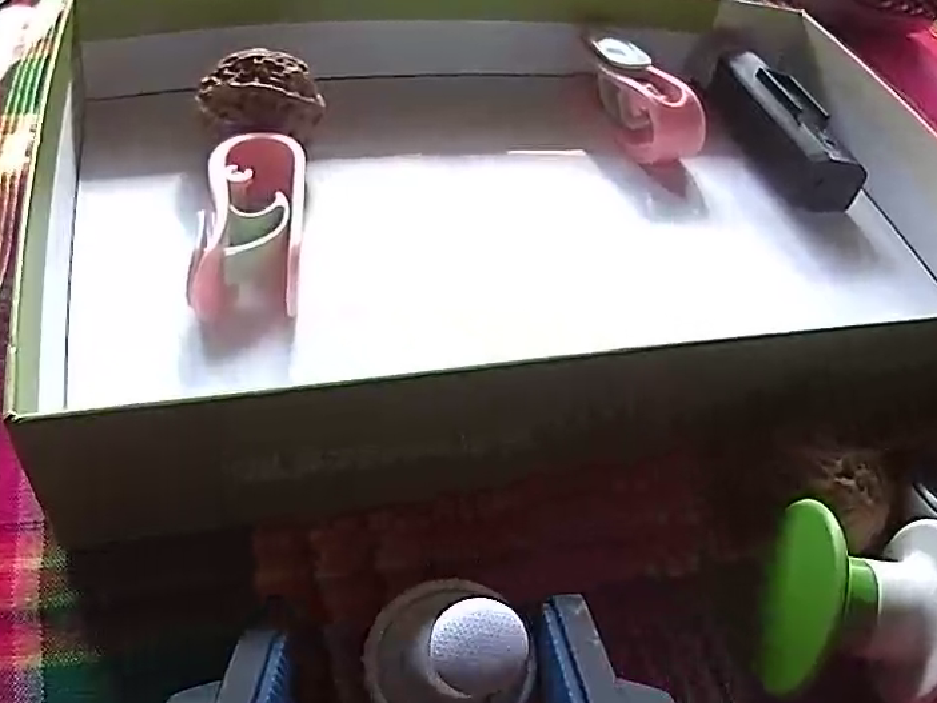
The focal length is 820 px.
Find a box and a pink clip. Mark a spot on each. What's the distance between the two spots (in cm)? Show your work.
Box: at (515, 302), depth ≈ 18.2 cm
Pink clip: at (248, 247), depth ≈ 16.3 cm
Gap across the image ≈ 5.7 cm
Depth gap = 18.2 - 16.3 = 1.9 cm
Distance = √(gap across the image² + depth gap²) = √(5.7² + 1.9²) = 6.0 cm
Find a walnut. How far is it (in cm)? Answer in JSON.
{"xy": [255, 91], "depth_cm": 18.1}
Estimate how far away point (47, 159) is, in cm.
15.0
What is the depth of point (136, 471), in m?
0.12
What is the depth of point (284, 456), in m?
0.13
